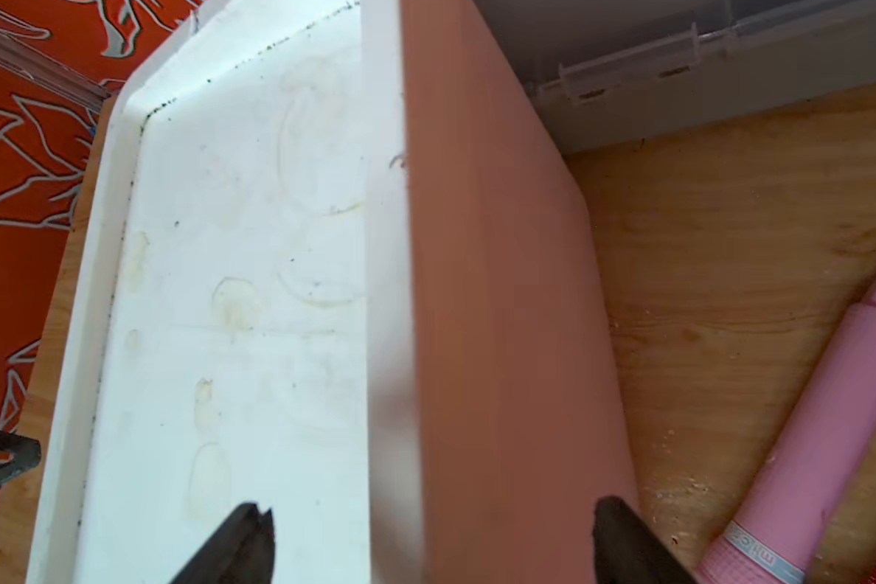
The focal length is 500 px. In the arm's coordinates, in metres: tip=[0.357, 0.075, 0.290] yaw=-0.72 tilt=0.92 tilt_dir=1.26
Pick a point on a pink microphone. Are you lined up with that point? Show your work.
Pink microphone: at (838, 425)
Where the gripper would land if lowered straight down: (435, 527)
Error right in the picture ≈ 0.107 m
Error up in the picture ≈ 0.023 m
Picture right, in the arm's axes = (cos(yaw), sin(yaw)) = (cos(-0.72), sin(-0.72)) = (0.752, -0.659)
Picture up, in the arm's axes = (-sin(yaw), cos(yaw)) = (0.659, 0.752)
Move = error right * picture right + error up * picture up = 0.107 * (0.752, -0.659) + 0.023 * (0.659, 0.752) = (0.096, -0.053) m
Target = tip + move = (0.357, 0.075) + (0.096, -0.053) = (0.453, 0.022) m
Length of the move = sqrt(0.096^2 + (-0.053)^2) = 0.110 m
Lined up (within 0.02 m)? 0.110 >= 0.02, so no
